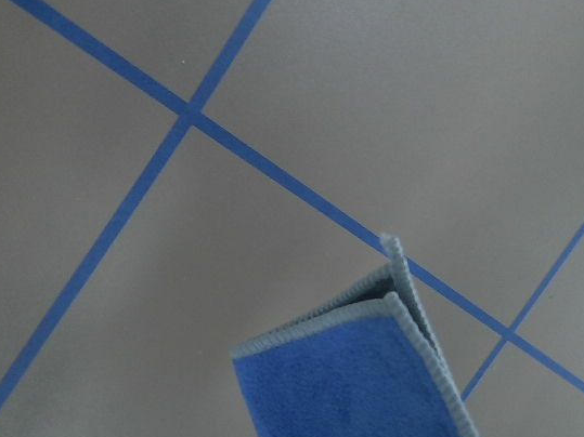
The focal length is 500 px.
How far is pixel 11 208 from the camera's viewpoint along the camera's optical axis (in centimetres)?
30.5

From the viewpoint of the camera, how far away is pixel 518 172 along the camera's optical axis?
461mm

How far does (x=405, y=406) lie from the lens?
18.0cm

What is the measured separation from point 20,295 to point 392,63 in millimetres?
307

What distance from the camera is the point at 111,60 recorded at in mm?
304

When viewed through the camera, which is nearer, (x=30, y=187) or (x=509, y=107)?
(x=30, y=187)

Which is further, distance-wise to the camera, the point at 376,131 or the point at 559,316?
the point at 559,316

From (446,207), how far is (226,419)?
259mm

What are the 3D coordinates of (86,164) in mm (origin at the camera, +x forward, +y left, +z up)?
(316, 130, 34)

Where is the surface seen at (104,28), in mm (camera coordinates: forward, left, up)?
(298, 111, 113)

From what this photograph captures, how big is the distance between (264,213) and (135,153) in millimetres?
102

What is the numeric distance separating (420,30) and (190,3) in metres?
0.174

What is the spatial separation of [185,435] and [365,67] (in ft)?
1.049

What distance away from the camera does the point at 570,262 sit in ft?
1.723

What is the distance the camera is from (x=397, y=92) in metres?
0.388

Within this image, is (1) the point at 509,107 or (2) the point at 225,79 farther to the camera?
(1) the point at 509,107

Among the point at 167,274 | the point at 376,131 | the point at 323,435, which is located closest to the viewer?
the point at 323,435

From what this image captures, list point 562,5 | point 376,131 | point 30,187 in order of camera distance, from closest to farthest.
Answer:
point 30,187 < point 376,131 < point 562,5

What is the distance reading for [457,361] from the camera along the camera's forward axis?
0.503 meters

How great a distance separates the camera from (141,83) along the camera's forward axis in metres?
0.315

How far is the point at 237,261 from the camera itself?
0.377 m

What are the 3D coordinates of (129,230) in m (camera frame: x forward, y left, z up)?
(0.338, 0.110, -0.008)

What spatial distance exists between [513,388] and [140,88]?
488 millimetres
